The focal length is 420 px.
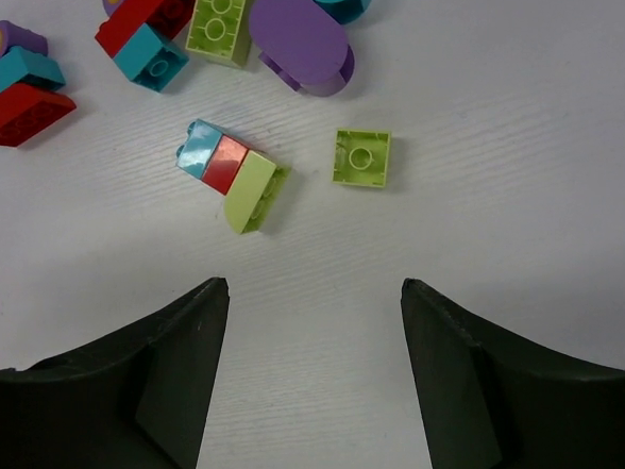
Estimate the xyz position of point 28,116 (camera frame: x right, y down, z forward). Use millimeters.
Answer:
(-194, -81, 282)

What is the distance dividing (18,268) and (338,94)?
27.7 cm

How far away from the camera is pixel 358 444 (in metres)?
0.275

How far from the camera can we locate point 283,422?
28.6 centimetres

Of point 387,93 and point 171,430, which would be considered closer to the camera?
point 171,430

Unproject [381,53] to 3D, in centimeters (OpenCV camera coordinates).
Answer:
(4.1, -10.8, 24.8)

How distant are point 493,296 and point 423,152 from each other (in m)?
0.095

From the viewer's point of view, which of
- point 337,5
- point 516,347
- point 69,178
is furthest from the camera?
point 69,178

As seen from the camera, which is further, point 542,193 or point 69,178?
point 69,178

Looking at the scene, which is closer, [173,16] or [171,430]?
[171,430]

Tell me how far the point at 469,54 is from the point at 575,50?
0.056m

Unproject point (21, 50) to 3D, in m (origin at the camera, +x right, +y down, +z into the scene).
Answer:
(-0.191, -0.121, 0.270)

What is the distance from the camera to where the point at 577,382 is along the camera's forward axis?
0.163ft

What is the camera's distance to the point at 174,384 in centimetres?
9.8

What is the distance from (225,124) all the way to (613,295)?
0.253 metres

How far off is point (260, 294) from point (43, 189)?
0.609 ft

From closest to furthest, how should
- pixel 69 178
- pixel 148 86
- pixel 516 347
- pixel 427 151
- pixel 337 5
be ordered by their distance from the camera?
pixel 516 347 → pixel 337 5 → pixel 427 151 → pixel 148 86 → pixel 69 178

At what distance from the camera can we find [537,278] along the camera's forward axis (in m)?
0.241

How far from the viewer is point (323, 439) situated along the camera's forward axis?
0.280m

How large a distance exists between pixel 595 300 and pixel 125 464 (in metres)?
0.252

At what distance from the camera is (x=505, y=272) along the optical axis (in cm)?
24.5

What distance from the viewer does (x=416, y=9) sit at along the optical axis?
24.2 centimetres

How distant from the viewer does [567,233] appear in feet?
0.772
